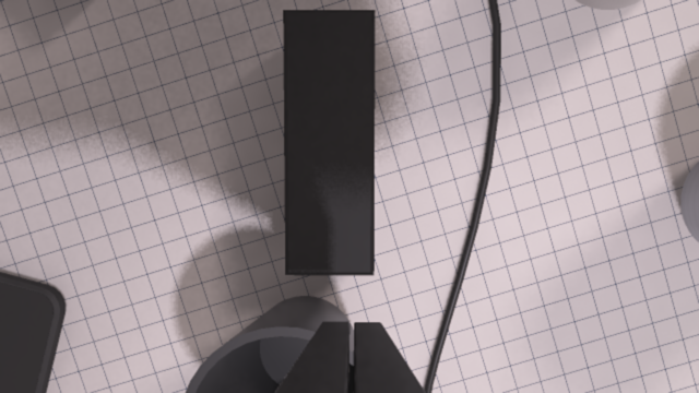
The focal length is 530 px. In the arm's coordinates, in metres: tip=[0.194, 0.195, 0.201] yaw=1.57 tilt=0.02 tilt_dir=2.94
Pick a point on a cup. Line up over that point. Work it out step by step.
Cup: at (268, 354)
Going straight down, the gripper lands at: (352, 270)
Offset right in the image ≈ -0.037 m
Offset up in the image ≈ -0.038 m
Image right, in the arm's axes = (cos(yaw), sin(yaw)) = (cos(1.57), sin(1.57)) = (0.001, 1.000)
Image up, in the arm's axes = (-sin(yaw), cos(yaw)) = (-1.000, 0.001)
Move = offset right * image right + offset up * image up = -0.037 * (0.001, 1.000) + (-0.038) * (-1.000, 0.001) = (0.038, -0.037) m
New position = tip + move = (0.194, 0.195) + (0.038, -0.037) = (0.232, 0.158) m
Distance to move = sqrt(0.038^2 + (-0.037)^2) = 0.053 m
Lined up already (within 0.02 m)? 0.053 >= 0.02, so no
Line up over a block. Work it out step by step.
Block: at (329, 141)
Going straight down, the gripper lands at: (352, 270)
Offset right in the image ≈ -0.009 m
Offset up in the image ≈ 0.055 m
Image right, in the arm's axes = (cos(yaw), sin(yaw)) = (cos(1.57), sin(1.57)) = (0.001, 1.000)
Image up, in the arm's axes = (-sin(yaw), cos(yaw)) = (-1.000, 0.001)
Move = offset right * image right + offset up * image up = -0.009 * (0.001, 1.000) + 0.055 * (-1.000, 0.001) = (-0.055, -0.009) m
New position = tip + move = (0.194, 0.195) + (-0.055, -0.009) = (0.139, 0.186) m
Distance to move = sqrt((-0.055)^2 + (-0.009)^2) = 0.056 m
Lined up already (within 0.02 m)? 0.056 >= 0.02, so no
